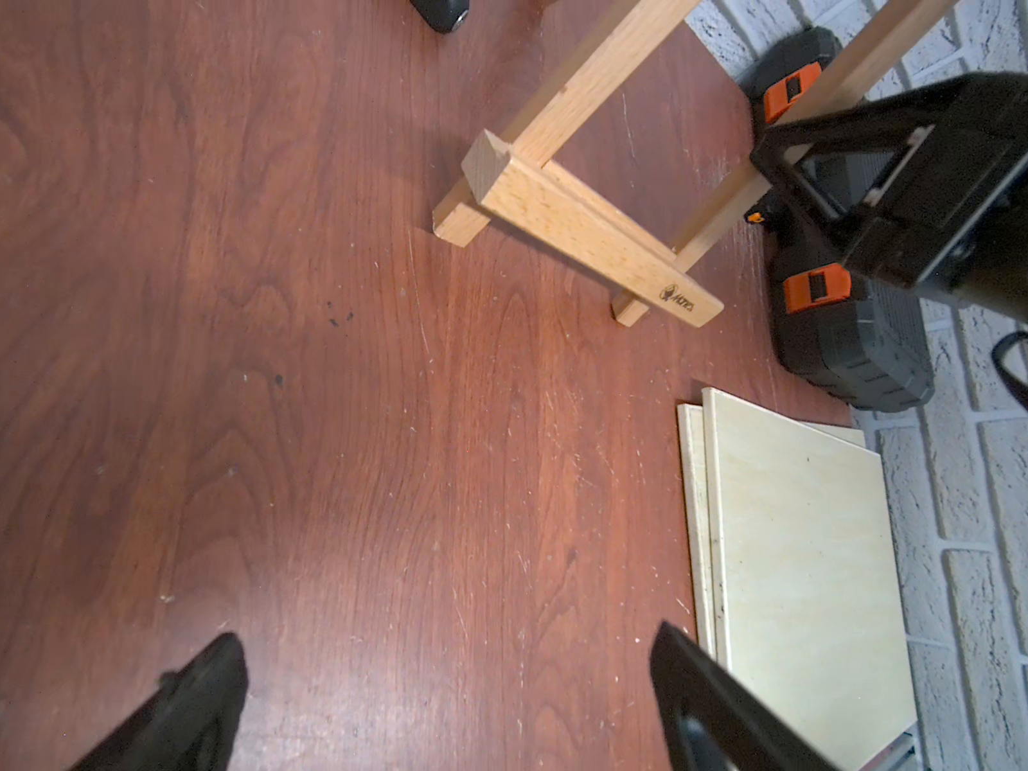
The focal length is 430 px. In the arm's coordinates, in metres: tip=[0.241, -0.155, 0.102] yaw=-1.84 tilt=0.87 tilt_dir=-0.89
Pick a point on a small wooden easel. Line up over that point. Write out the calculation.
Small wooden easel: at (514, 186)
Going straight down, the gripper lands at: (318, 577)
Offset right in the image ≈ 0.063 m
Offset up in the image ≈ 0.156 m
Image right, in the arm's axes = (cos(yaw), sin(yaw)) = (cos(-1.84), sin(-1.84)) = (-0.266, -0.964)
Image up, in the arm's axes = (-sin(yaw), cos(yaw)) = (0.964, -0.266)
Move = offset right * image right + offset up * image up = 0.063 * (-0.266, -0.964) + 0.156 * (0.964, -0.266) = (0.134, -0.102) m
Goal = tip + move = (0.241, -0.155) + (0.134, -0.102) = (0.375, -0.257) m
Length of the move = sqrt(0.134^2 + (-0.102)^2) = 0.168 m
Lined up to begin with (within 0.02 m)? 0.168 >= 0.02, so no
